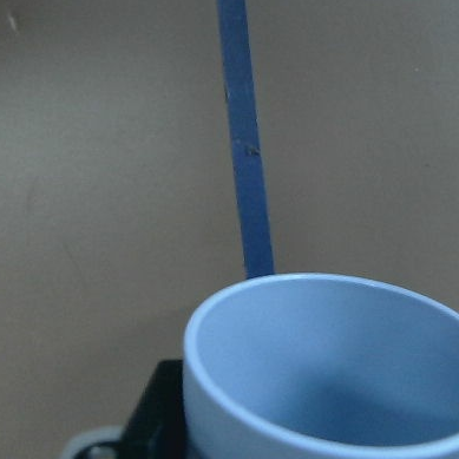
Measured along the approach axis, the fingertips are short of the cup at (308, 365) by 0.010 m.
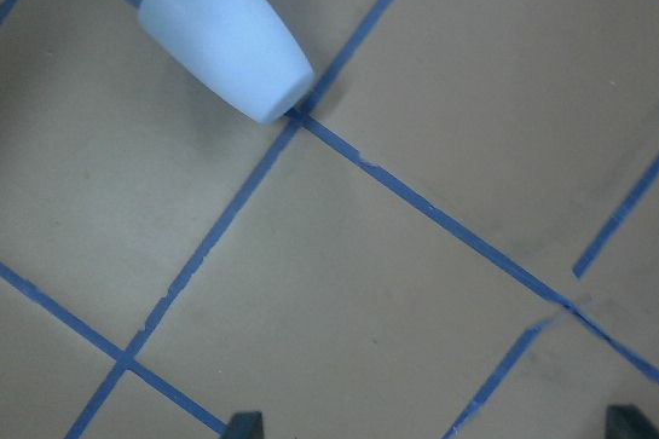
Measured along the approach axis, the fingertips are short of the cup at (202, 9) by 0.220 m.
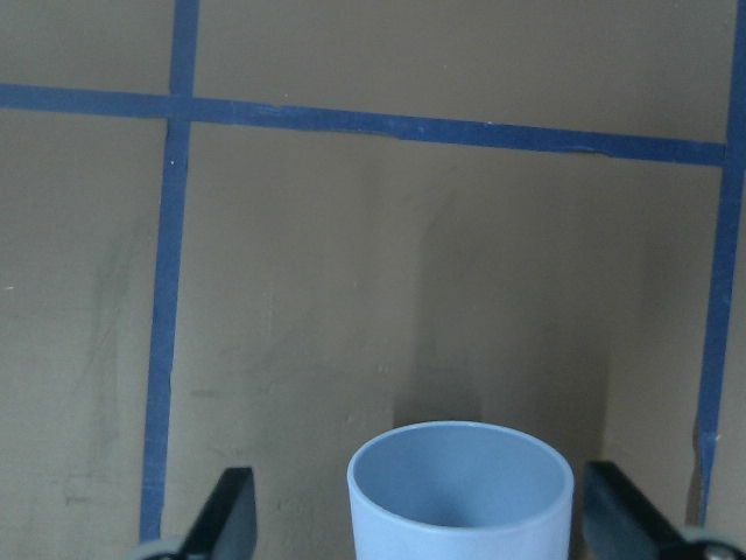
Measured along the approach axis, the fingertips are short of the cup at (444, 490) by 0.066 m.
